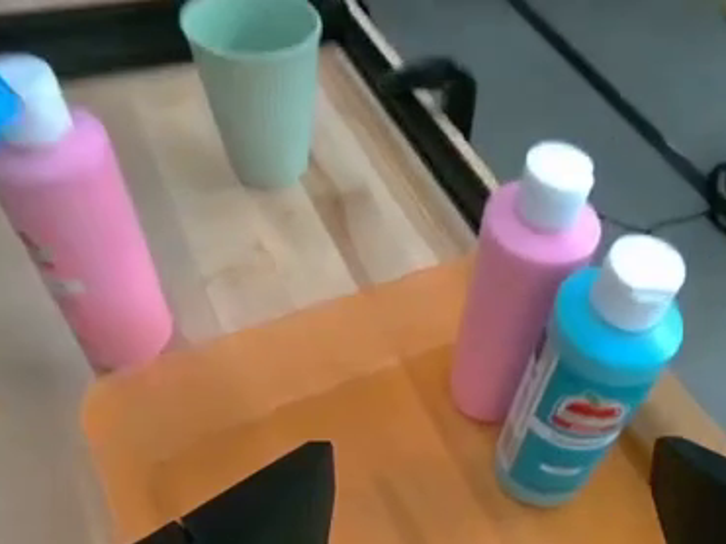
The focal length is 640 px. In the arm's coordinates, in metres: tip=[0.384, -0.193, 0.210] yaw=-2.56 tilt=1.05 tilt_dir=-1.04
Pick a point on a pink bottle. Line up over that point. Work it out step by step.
Pink bottle: pixel (521, 294)
Where the gripper would land: below the image
Offset right in the image ≈ 0.030 m
Offset up in the image ≈ 0.133 m
Image right, in the arm's axes = (cos(yaw), sin(yaw)) = (cos(-2.56), sin(-2.56)) = (-0.836, -0.549)
Image up, in the arm's axes = (-sin(yaw), cos(yaw)) = (0.549, -0.836)
Move = offset right × image right + offset up × image up = 0.030 × (-0.836, -0.549) + 0.133 × (0.549, -0.836) = (0.048, -0.128) m
Target = tip + move = (0.384, -0.193) + (0.048, -0.128) = (0.432, -0.321) m
Distance to move = √(0.048² + (-0.128)²) = 0.137 m
Already lined up (within 0.02 m)? 0.137 ≥ 0.02, so no
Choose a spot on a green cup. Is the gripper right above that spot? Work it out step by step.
Green cup: pixel (257, 89)
Where the gripper would land: below the image
Offset right in the image ≈ -0.115 m
Offset up in the image ≈ 0.306 m
Image right, in the arm's axes = (cos(yaw), sin(yaw)) = (cos(-2.56), sin(-2.56)) = (-0.836, -0.549)
Image up, in the arm's axes = (-sin(yaw), cos(yaw)) = (0.549, -0.836)
Move = offset right × image right + offset up × image up = -0.115 × (-0.836, -0.549) + 0.306 × (0.549, -0.836) = (0.264, -0.193) m
Target = tip + move = (0.384, -0.193) + (0.264, -0.193) = (0.648, -0.386) m
Distance to move = √(0.264² + (-0.193)²) = 0.327 m
Lined up (within 0.02 m)? 0.327 ≥ 0.02, so no
